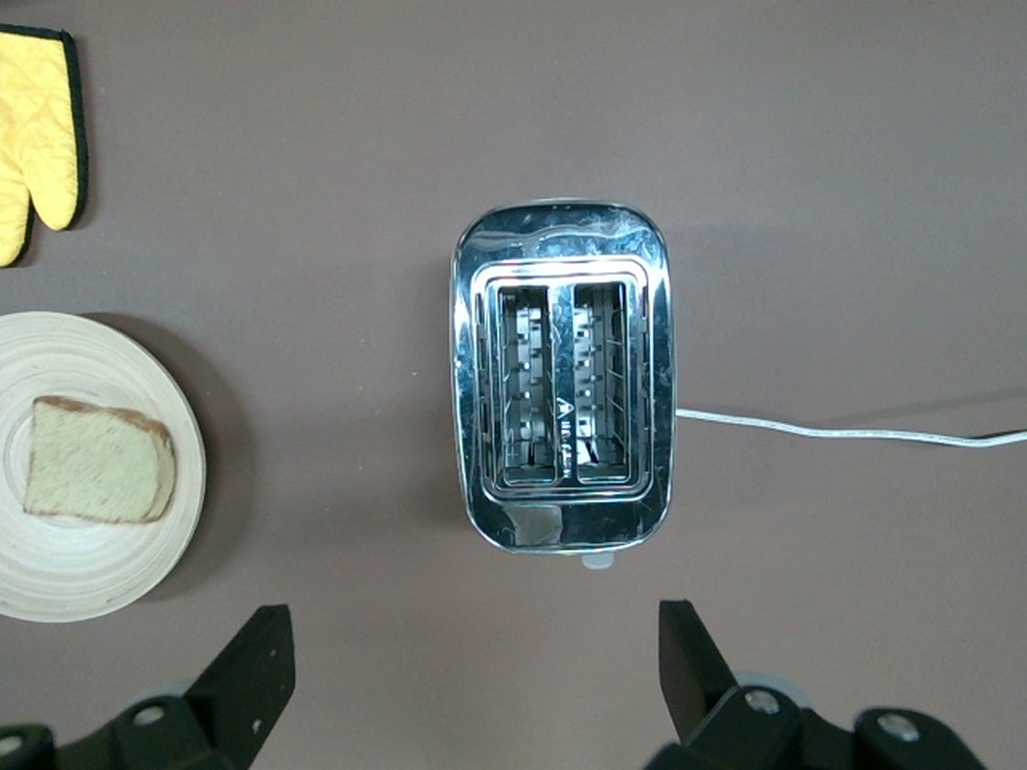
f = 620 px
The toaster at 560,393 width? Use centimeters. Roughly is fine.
My estimate is 15 cm.
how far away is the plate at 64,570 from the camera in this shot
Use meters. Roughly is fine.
The camera is 0.63 m from the plate at 64,570.
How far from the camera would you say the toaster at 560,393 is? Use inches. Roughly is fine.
That's 17 in.
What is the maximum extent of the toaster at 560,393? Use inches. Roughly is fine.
10 in, roughly.
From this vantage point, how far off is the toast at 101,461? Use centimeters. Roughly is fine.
I'd estimate 62 cm.
